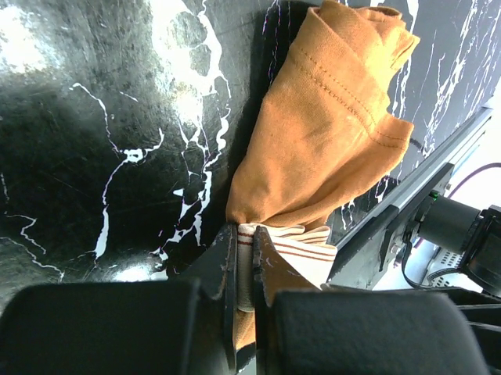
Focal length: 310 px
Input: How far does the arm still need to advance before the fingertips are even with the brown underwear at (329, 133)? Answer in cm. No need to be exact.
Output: 2 cm
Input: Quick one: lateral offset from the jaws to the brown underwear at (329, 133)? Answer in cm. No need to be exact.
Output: 4 cm right
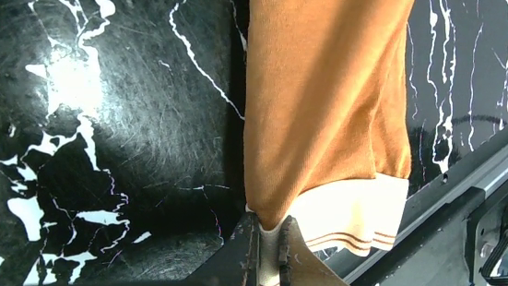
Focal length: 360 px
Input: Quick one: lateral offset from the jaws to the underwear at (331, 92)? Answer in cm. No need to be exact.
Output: 2 cm right
